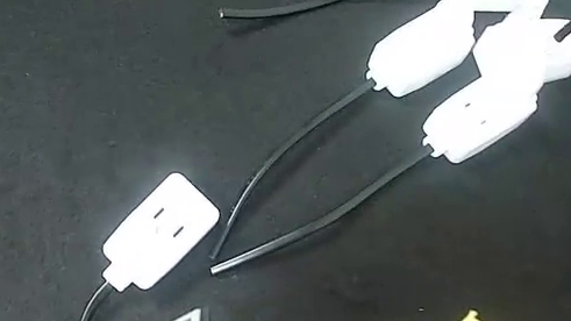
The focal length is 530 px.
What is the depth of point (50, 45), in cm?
28.5
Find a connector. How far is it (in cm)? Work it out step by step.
Position in the image: (435, 42)
Opposite edges: (376, 81), (473, 17)
Size in the image = sqrt((473 - 376)**2 + (81 - 17)**2) = 116 px
Real size ~ 5.8 cm
Depth = focal length * real size / size in the image = 530 * 5.8 / 116 = 26.5 cm
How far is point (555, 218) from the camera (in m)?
0.26
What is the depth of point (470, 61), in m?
0.29
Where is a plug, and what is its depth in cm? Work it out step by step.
Position in the image: (176, 216)
Opposite edges: (109, 282), (200, 192)
Size in the image = sqrt((200 - 109)**2 + (282 - 192)**2) = 128 px
Real size ~ 5.6 cm
Depth = focal length * real size / size in the image = 530 * 5.6 / 128 = 23.2 cm
